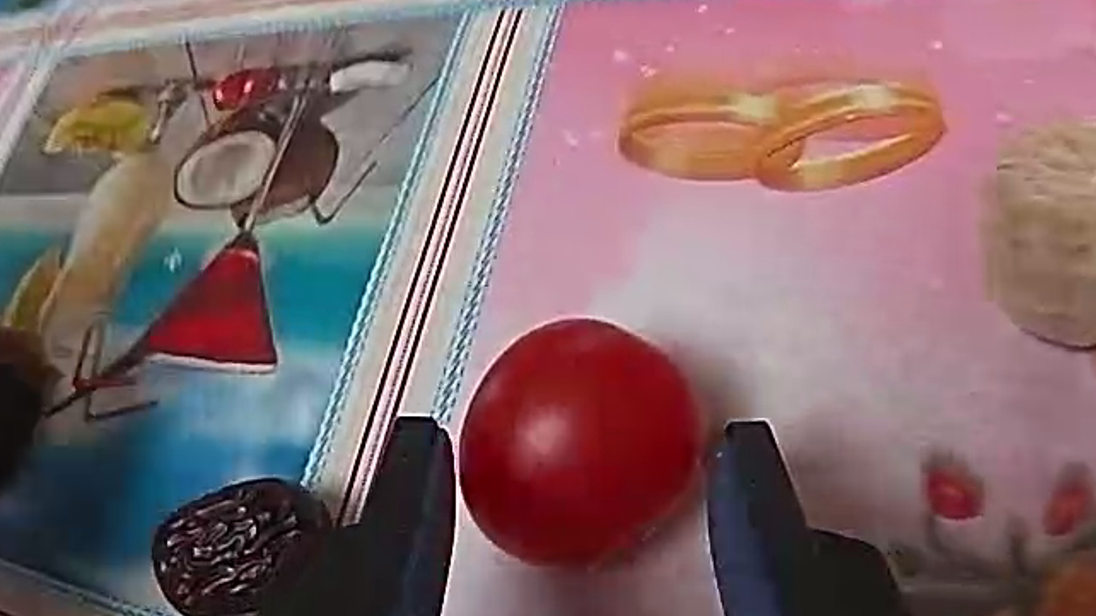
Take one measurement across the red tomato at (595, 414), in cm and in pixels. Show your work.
True size ≈ 3.2 cm
Endpoints: (535, 564), (629, 332)
Size in the image = √((629 − 535)² + (564 − 332)²) = 250 px
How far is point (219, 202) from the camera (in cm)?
20.2
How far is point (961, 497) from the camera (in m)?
0.125
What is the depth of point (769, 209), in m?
0.162
